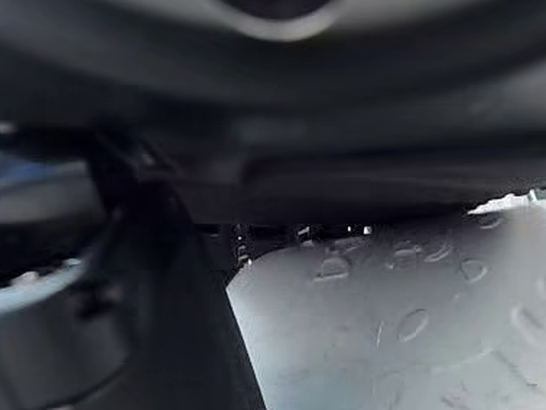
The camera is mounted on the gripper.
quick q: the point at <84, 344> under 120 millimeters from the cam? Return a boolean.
true
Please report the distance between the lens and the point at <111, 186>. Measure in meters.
roughly 0.056 meters
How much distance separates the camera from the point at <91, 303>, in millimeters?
roughly 49 millimeters
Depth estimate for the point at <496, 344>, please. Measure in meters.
roughly 0.073 meters
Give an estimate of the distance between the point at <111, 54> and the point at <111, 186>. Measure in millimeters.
roughly 15 millimeters
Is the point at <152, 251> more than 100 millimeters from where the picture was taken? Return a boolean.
false
